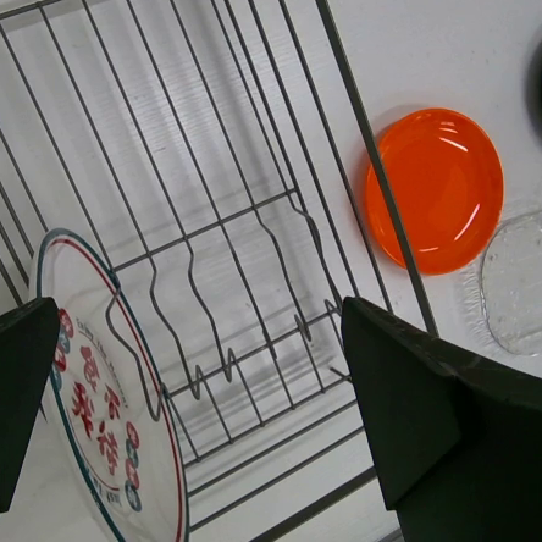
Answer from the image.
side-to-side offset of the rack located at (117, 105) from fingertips Left by 6.8 centimeters
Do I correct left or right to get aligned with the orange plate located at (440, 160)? Right
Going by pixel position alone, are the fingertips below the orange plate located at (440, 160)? Yes
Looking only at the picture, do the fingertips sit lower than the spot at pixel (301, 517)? No
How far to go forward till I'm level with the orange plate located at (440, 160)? About 26.7 centimeters
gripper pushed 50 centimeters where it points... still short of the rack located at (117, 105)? No
